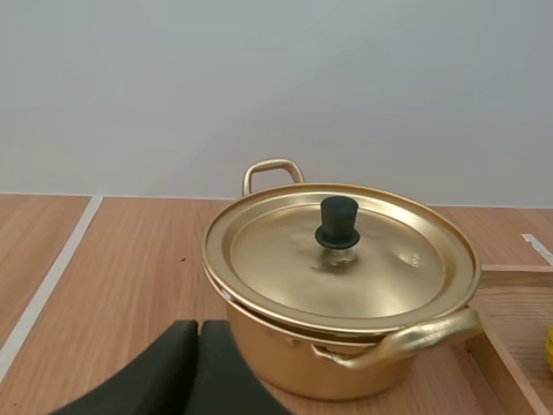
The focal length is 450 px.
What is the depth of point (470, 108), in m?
0.452
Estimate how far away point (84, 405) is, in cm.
7.3
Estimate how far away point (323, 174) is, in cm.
48.8
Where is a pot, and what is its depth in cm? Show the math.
Pixel: (342, 280)
Edge pixels: (203, 248), (472, 335)
Apparent size = sqrt((472 - 203)^2 + (335 - 248)^2) = 283 px
Physical size: about 15.8 cm
Depth = focal length * physical size / apparent size = 450 * 15.8 / 283 = 25.1 cm
